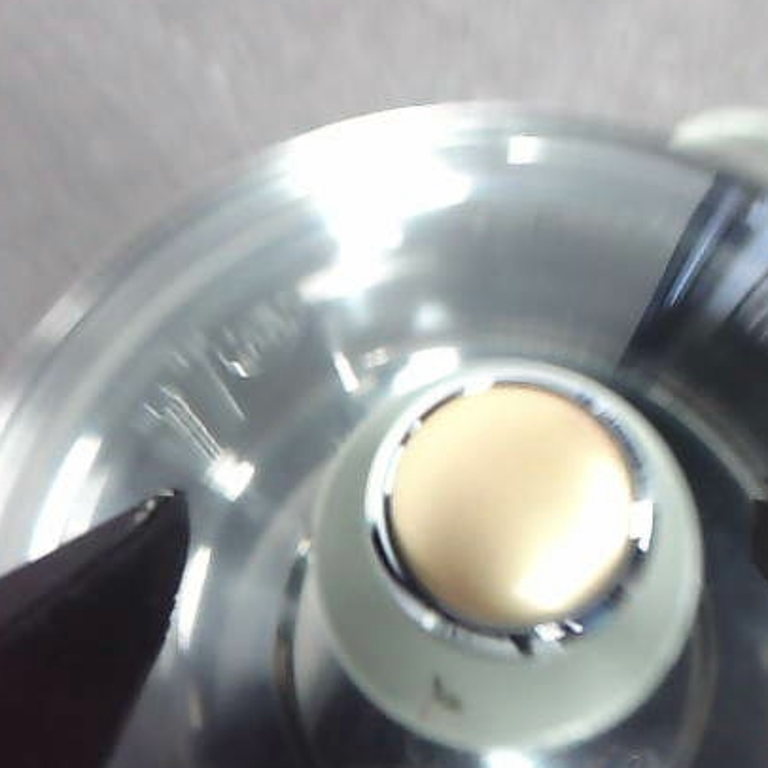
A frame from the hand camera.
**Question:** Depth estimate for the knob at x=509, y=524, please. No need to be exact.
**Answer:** Roughly 13 cm.

